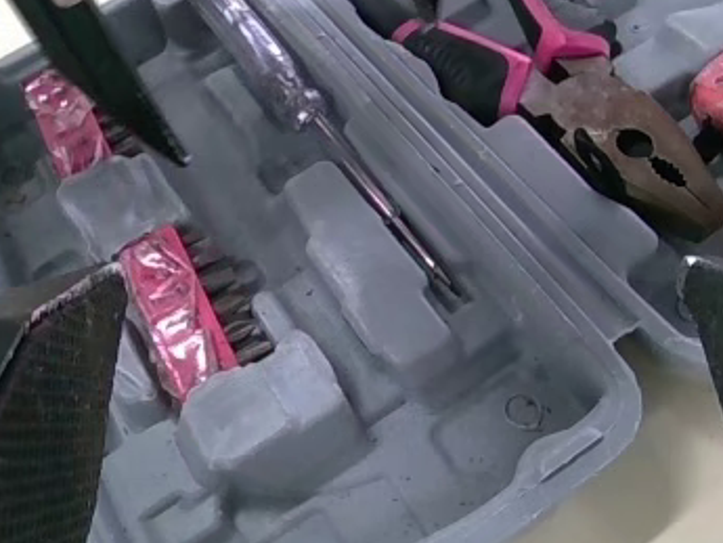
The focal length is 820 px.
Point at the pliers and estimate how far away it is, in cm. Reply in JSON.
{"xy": [615, 135], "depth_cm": 20.0}
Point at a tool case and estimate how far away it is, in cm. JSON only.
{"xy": [279, 514], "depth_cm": 17.5}
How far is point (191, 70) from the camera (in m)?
0.252
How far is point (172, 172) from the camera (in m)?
0.231
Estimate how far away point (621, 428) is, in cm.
15.9
